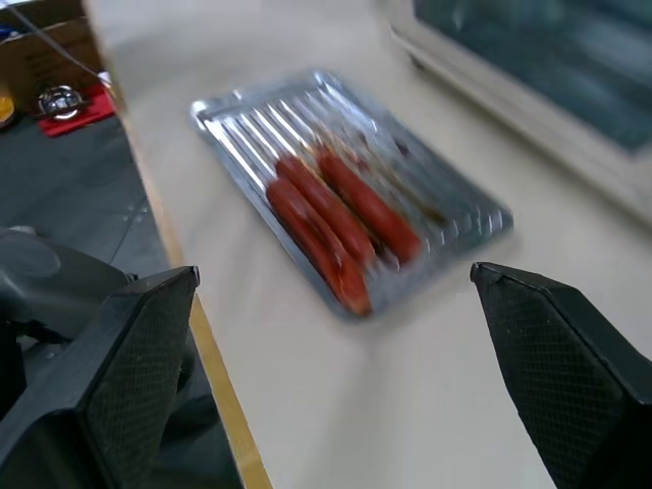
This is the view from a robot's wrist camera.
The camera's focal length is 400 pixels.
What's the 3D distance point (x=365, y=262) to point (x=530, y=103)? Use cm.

17.0

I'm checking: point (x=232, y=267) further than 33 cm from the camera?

No

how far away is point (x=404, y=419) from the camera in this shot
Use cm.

18.4

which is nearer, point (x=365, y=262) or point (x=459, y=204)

point (x=365, y=262)

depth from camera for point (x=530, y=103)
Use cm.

27.9

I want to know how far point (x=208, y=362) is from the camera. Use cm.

20.4

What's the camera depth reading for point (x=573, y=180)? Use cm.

29.1

